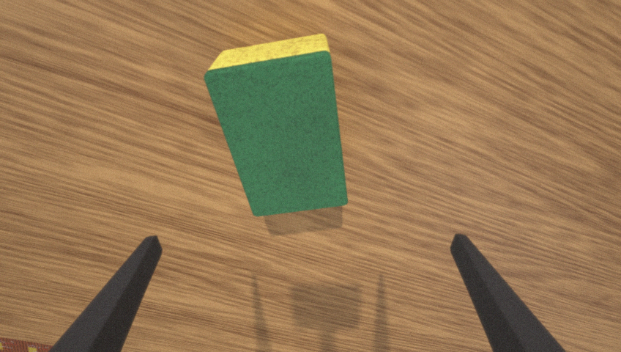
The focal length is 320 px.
**How much distance separates the camera from the sponge at [281, 123] in cm? Just the number.**
15.3

**The spot at pixel [283, 292] — depth in cm? Just the number.**
29.7

**Which has the lower depth value, the spot at pixel [304, 155] or the spot at pixel [253, 251]?**
spot at pixel [304, 155]

**the depth at the spot at pixel [338, 2] in cm? Just the number.**
15.6

**Depth ordering question: the spot at pixel [452, 172] in front of the spot at pixel [387, 74] relative to the camera?**
no

**Distance of the spot at pixel [266, 51] from the lens in cm? Just the number.**
15.1

